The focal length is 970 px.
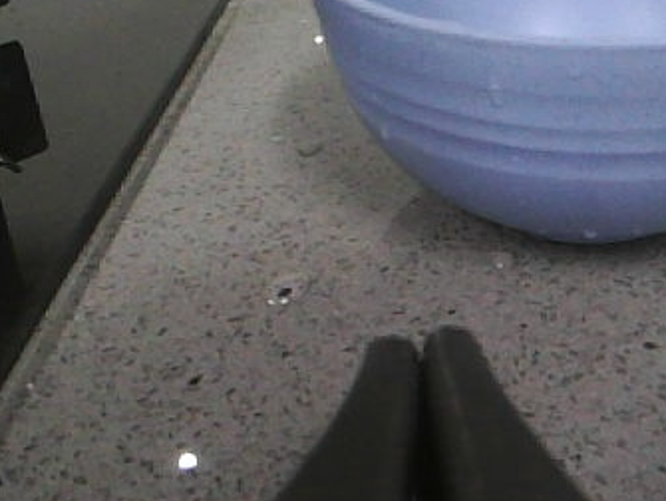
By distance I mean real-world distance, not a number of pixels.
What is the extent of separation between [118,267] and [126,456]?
6.8 centimetres

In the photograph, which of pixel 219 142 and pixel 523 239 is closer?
pixel 523 239

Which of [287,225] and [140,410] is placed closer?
[140,410]

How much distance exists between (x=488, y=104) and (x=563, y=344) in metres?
0.061

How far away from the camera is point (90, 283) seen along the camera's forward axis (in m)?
0.257

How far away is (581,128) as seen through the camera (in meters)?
0.191

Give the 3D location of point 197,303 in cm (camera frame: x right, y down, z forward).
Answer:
(-3.3, 1.2, 24.6)

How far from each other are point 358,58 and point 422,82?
0.068ft

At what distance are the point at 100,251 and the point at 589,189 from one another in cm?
13.3

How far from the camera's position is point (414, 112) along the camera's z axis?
0.212m

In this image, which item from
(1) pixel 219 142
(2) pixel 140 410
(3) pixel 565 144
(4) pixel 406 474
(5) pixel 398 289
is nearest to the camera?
(4) pixel 406 474

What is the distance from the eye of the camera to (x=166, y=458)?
0.205 m

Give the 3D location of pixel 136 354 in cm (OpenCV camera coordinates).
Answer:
(-4.4, 2.3, 23.2)

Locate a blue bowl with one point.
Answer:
(607, 40)

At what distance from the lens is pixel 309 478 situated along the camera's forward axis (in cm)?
8.5

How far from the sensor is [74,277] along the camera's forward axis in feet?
0.854

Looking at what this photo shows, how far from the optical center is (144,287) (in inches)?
9.99

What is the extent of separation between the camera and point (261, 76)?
1.177ft
